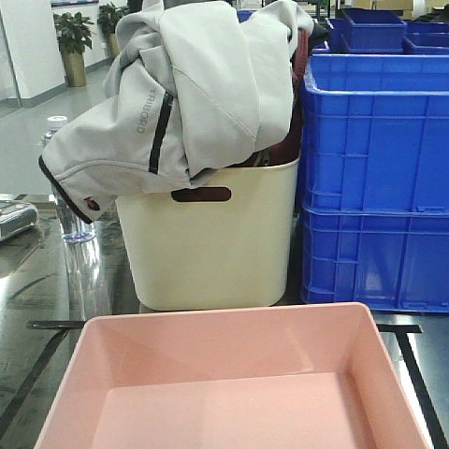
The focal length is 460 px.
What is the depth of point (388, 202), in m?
0.610
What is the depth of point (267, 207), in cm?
60.6
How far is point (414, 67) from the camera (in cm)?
82.7
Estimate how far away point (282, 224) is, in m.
0.630
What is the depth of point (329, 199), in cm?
61.5
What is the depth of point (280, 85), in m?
0.525
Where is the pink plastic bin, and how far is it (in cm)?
(324, 372), 57.4 cm
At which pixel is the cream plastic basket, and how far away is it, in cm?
(224, 240), 62.6 cm
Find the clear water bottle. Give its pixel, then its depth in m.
(78, 230), 0.870 m
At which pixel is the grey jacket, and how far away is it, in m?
(191, 91), 0.459 m
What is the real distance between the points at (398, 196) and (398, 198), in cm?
0.3
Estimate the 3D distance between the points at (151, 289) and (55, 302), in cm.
17.6
